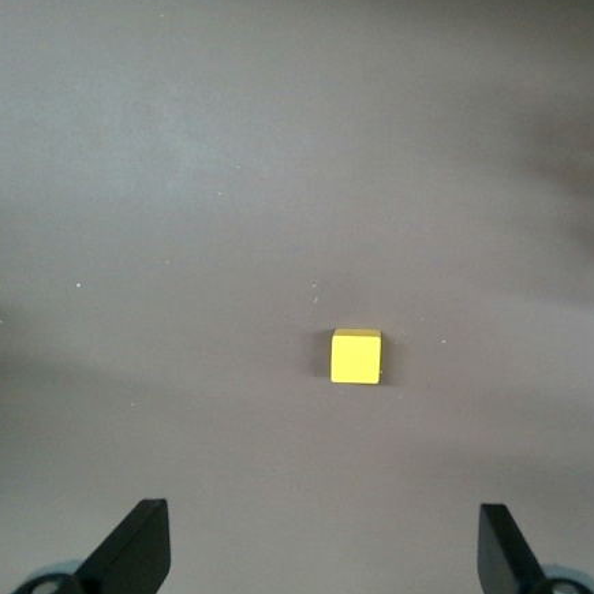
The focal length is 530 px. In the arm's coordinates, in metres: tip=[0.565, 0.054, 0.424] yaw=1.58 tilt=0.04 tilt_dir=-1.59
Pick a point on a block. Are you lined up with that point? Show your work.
Block: pixel (357, 358)
Where the gripper would land: (363, 340)
Offset right in the image ≈ -0.007 m
Offset up in the image ≈ -0.018 m
Image right, in the arm's axes = (cos(yaw), sin(yaw)) = (cos(1.58), sin(1.58)) = (-0.009, 1.000)
Image up, in the arm's axes = (-sin(yaw), cos(yaw)) = (-1.000, -0.009)
Move = offset right · image right + offset up · image up = -0.007 · (-0.009, 1.000) + (-0.018) · (-1.000, -0.009) = (0.018, -0.007) m
Target = tip + move = (0.565, 0.054) + (0.018, -0.007) = (0.583, 0.047) m
Length of the move = √(0.018² + (-0.007)²) = 0.019 m
Lined up (within 0.02 m)? 0.019 < 0.02, so yes
